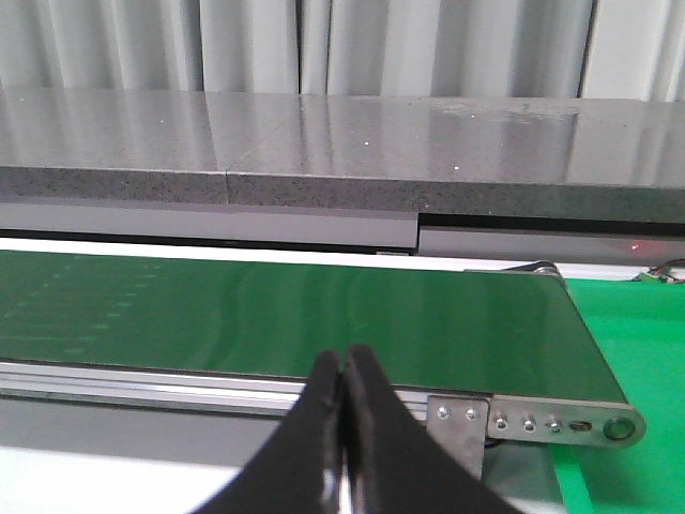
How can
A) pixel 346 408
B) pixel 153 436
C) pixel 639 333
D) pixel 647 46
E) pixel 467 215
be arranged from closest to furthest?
pixel 346 408 < pixel 153 436 < pixel 639 333 < pixel 467 215 < pixel 647 46

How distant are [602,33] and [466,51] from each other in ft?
0.87

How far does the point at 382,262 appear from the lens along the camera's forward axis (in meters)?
0.60

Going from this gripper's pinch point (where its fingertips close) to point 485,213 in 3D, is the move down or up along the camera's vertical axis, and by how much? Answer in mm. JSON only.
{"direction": "up", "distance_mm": 66}

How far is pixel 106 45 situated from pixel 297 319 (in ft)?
3.75

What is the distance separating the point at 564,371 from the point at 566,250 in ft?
1.06

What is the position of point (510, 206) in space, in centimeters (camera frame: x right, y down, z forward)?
(18.5, -4.2, 57.1)

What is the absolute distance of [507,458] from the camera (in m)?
0.34

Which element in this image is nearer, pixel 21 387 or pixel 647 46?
pixel 21 387

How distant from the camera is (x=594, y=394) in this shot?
0.29m

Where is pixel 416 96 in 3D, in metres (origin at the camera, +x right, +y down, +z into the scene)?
(0.168, -0.319, 1.143)

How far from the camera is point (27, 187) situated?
63.7 cm

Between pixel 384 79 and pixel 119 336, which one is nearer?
pixel 119 336

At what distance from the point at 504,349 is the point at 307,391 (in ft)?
0.88

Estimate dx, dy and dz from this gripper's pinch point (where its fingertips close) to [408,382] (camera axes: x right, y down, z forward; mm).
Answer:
(37, 48, 188)

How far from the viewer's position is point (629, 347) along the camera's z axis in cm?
45.0

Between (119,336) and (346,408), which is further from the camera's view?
(119,336)

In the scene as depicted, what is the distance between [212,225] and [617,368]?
44.6 cm

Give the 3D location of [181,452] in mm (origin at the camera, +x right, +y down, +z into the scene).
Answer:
(-104, 137, 350)

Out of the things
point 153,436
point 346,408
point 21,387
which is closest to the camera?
point 346,408

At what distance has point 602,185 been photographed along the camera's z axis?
21.73 inches

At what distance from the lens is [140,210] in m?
0.64

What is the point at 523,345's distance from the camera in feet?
1.11

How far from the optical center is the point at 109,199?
2.064ft

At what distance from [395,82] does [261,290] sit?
2.929 ft

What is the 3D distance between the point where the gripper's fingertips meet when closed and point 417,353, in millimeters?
221

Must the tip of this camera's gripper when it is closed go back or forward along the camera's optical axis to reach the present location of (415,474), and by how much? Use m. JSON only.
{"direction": "back", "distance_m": 0.048}
